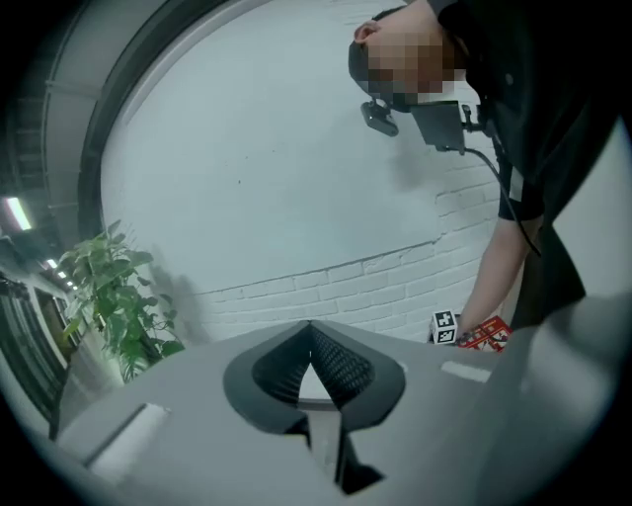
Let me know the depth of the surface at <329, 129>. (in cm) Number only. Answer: 36.6
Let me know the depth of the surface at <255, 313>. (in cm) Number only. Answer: 60.1
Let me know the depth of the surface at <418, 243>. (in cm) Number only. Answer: 41.0
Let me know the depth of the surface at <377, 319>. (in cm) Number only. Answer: 49.9
